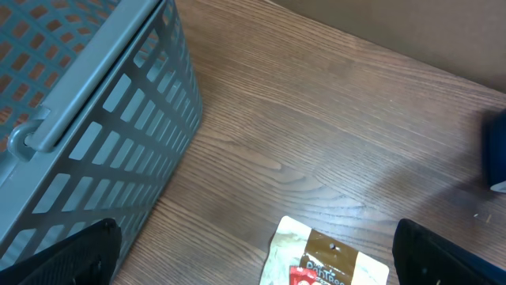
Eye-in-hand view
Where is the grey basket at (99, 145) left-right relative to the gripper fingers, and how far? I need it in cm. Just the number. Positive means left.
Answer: 11.2
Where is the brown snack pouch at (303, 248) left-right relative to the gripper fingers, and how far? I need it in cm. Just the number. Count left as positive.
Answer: -6.7
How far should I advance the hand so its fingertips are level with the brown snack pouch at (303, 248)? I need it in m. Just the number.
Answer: 0.177
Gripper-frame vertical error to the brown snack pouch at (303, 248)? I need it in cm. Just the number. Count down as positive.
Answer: 20.8
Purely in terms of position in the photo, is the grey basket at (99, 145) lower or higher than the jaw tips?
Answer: higher
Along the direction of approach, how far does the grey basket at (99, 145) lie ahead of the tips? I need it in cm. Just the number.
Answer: 9.5
